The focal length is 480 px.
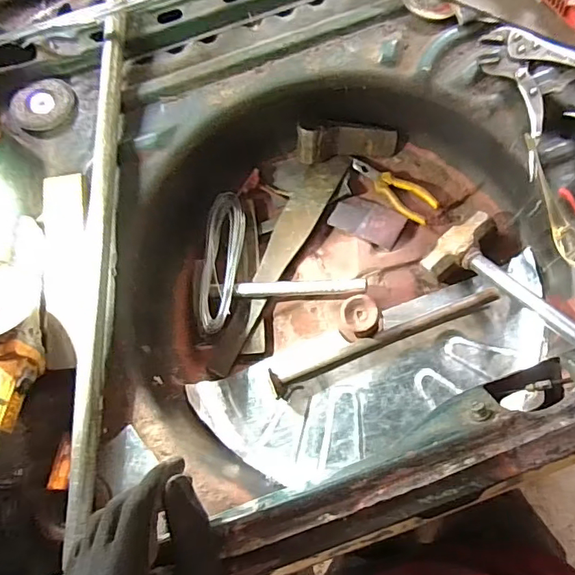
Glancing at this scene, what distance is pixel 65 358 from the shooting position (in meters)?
0.666

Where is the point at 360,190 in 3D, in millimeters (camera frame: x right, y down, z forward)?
(128, -160, 811)

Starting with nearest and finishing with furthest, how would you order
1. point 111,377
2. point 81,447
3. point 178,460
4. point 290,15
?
point 178,460 < point 81,447 < point 111,377 < point 290,15

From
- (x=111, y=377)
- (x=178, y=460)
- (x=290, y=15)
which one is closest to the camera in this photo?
(x=178, y=460)

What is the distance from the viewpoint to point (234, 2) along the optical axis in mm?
776

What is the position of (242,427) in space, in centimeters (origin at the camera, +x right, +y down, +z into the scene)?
(-6.4, 21.6, 73.5)

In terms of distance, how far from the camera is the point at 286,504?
1.157ft

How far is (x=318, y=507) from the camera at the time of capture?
349 millimetres

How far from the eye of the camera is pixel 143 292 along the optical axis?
28.99 inches

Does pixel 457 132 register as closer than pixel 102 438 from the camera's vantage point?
No

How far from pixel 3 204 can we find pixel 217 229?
0.275 metres

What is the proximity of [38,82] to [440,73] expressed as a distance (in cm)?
57.8

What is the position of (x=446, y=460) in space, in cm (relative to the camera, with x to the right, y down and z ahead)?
(12.2, 13.3, 34.0)

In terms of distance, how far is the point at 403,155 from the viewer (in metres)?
0.809

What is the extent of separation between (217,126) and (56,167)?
0.742 ft

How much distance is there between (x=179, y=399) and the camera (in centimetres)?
72.6

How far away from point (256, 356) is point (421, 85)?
18.80 inches

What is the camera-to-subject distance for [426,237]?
77.8cm

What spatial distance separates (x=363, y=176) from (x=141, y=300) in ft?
1.311

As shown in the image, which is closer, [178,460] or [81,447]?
[178,460]

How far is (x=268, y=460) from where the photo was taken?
2.321ft

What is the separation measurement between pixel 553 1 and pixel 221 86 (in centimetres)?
48.2
